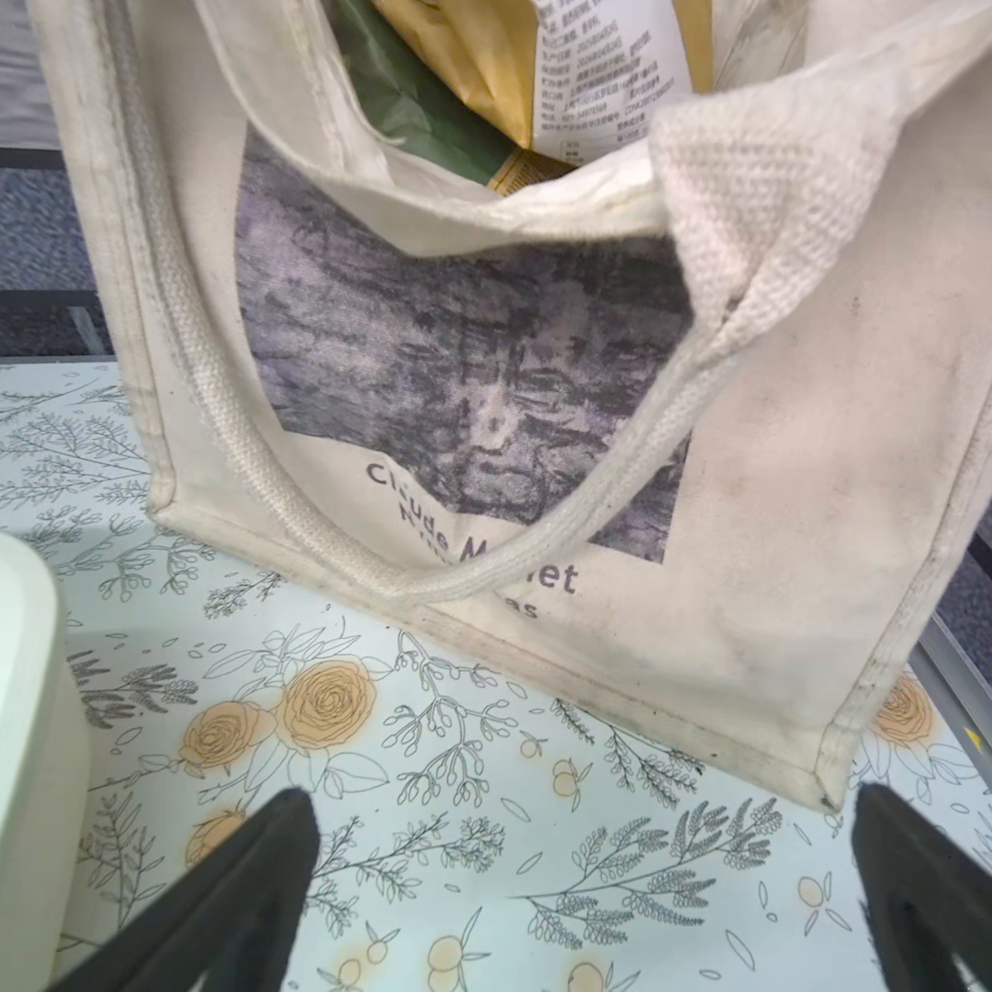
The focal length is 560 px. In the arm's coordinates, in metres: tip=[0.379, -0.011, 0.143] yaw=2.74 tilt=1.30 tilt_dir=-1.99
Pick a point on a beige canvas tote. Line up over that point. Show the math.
Beige canvas tote: at (763, 515)
Where the gripper would land: (544, 982)
Gap right in the picture ≈ 0.067 m
Gap up in the picture ≈ 0.107 m
Picture right, in the arm's axes = (cos(yaw), sin(yaw)) = (cos(2.74), sin(2.74)) = (-0.920, 0.391)
Picture up, in the arm's axes = (-sin(yaw), cos(yaw)) = (-0.391, -0.920)
Move = gap right × picture right + gap up × picture up = 0.067 × (-0.920, 0.391) + 0.107 × (-0.391, -0.920) = (-0.103, -0.072) m
Goal = tip + move = (0.379, -0.011) + (-0.103, -0.072) = (0.276, -0.083) m
Length of the move = √((-0.103)² + (-0.072)²) = 0.126 m
Lined up before the move (within 0.02 m)? 0.126 ≥ 0.02, so no
